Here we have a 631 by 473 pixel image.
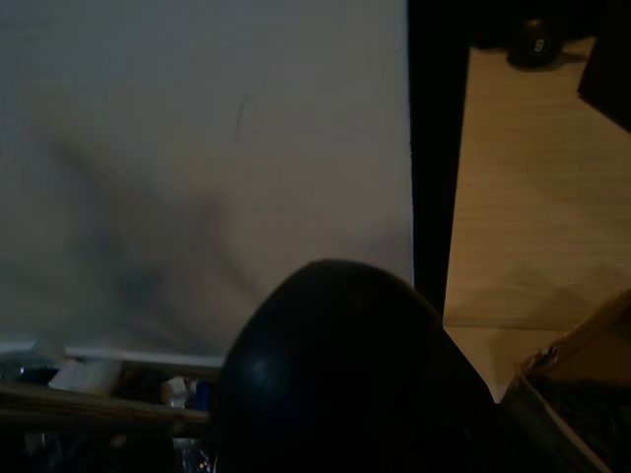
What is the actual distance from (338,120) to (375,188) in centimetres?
6.8

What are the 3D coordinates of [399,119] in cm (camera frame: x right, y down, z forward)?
(5.5, -7.2, 25.2)

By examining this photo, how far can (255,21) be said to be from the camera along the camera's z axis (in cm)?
21.3

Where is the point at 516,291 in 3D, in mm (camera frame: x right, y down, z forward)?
(425, 120, 831)

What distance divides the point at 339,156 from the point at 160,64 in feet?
0.42

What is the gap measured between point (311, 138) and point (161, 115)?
0.10m

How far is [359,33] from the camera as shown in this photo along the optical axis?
0.21m

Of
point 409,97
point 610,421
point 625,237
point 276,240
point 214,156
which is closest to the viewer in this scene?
point 409,97

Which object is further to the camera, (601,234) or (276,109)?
(601,234)

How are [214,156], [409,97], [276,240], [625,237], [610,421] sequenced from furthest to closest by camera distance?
[625,237] → [610,421] → [276,240] → [214,156] → [409,97]

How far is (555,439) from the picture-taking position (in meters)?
0.54

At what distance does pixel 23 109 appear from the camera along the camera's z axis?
281 millimetres

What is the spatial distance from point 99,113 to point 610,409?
75.2cm

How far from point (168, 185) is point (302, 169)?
0.381ft

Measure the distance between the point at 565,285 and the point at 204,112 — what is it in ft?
2.75

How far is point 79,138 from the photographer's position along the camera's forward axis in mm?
297

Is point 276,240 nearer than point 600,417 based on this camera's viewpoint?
Yes

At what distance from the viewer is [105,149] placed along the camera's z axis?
303 millimetres

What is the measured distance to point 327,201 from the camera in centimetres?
32.2

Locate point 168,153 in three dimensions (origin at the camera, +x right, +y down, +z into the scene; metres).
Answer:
(-0.109, -0.061, 0.300)

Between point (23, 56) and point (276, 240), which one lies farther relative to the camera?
point (276, 240)

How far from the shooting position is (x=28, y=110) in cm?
28.1

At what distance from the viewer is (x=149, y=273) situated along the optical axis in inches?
17.79
